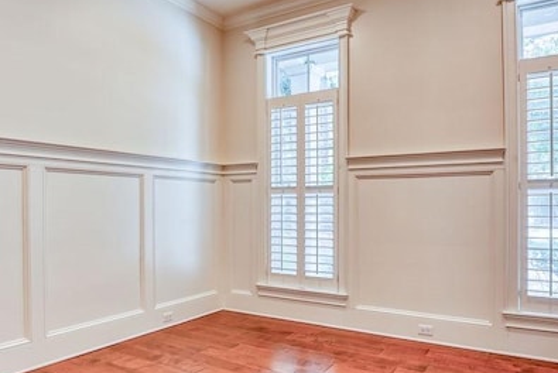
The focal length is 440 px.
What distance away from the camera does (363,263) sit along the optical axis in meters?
3.82

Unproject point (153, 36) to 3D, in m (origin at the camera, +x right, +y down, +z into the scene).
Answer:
(-1.11, -1.33, 3.91)

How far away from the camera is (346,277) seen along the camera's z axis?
3870mm

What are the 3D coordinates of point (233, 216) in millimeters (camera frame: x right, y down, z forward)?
(-480, 327, 4607)

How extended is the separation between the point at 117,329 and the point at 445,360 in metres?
2.52

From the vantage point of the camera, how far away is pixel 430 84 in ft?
11.7

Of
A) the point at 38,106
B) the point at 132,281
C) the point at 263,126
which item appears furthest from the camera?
the point at 263,126

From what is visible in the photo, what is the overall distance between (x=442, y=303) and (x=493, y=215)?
2.59ft

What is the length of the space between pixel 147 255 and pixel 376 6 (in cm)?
292

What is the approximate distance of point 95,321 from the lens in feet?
10.9

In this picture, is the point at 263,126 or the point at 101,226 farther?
the point at 263,126

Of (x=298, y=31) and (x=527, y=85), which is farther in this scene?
(x=298, y=31)

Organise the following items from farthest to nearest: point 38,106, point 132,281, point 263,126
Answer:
point 263,126
point 132,281
point 38,106

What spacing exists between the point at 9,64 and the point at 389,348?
132 inches

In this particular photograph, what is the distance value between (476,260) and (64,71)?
3364 mm

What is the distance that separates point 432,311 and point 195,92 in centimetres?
296

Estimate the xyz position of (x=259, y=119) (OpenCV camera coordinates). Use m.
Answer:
(-0.20, -0.67, 4.43)

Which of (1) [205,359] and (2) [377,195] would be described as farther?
(2) [377,195]

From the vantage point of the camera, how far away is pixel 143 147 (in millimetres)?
3766

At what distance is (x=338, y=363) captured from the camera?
3.02 meters

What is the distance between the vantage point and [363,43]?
389cm

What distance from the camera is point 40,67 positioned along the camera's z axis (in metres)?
3.01

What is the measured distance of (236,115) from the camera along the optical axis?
4621 millimetres
